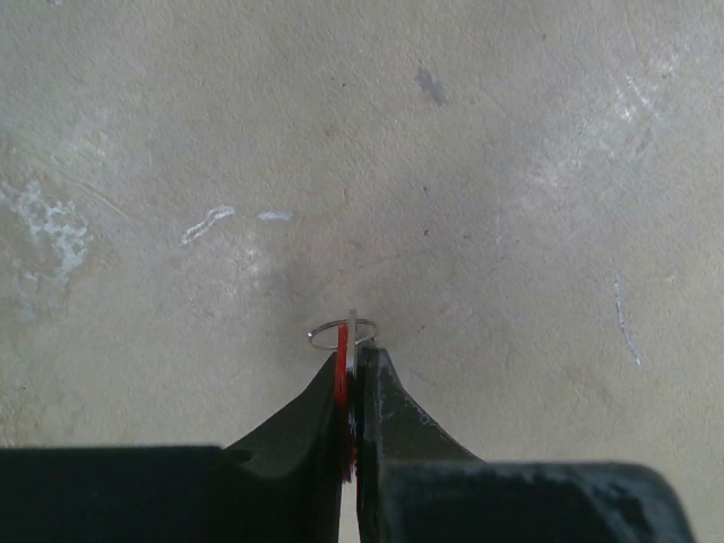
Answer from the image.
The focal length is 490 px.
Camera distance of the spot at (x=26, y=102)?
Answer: 12.3 cm
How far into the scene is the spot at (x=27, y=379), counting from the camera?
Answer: 14.9 cm
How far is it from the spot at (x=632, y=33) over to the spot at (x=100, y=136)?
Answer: 14.0 cm
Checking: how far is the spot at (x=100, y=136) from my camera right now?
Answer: 12.6 cm
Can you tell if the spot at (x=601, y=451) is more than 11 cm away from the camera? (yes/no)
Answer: Yes
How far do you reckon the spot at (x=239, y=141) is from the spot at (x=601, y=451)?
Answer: 16.2 cm
